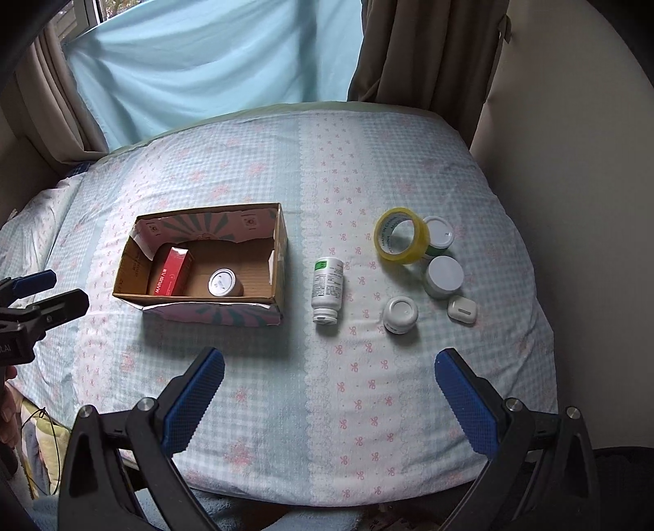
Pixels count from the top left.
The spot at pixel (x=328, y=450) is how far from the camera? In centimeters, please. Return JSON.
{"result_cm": 31.9}
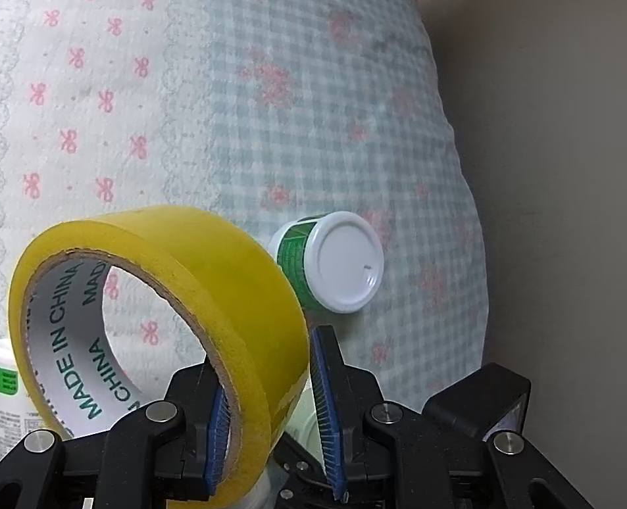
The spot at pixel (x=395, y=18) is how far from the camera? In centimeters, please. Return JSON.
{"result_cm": 43.4}
